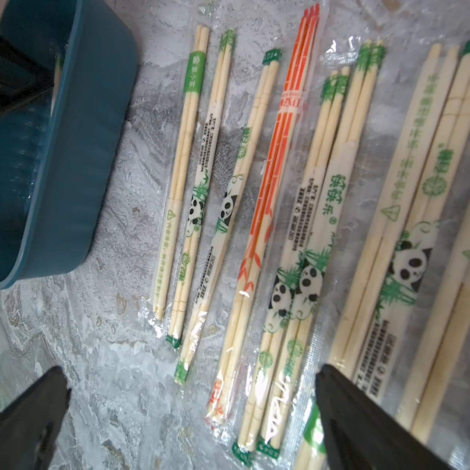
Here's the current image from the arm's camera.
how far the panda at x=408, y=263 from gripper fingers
Approximately 10.1 cm.
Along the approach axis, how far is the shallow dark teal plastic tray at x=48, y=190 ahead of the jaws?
Approximately 12.1 cm.
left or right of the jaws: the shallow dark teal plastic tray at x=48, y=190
Left.
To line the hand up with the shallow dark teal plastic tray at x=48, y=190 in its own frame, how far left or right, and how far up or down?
Left 10.9 cm, then up 2.8 cm.
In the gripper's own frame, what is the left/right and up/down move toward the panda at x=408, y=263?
Right 9.1 cm, then up 2.6 cm.
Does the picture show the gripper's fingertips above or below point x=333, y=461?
Above.
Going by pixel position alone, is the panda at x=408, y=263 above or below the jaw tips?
Above.
